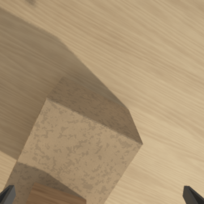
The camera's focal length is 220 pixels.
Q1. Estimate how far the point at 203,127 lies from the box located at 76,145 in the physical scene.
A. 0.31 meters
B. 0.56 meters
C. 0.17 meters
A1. C.

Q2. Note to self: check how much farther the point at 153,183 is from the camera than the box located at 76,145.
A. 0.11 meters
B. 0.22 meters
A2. A.

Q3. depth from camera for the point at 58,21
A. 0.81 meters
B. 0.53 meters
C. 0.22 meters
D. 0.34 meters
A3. C.

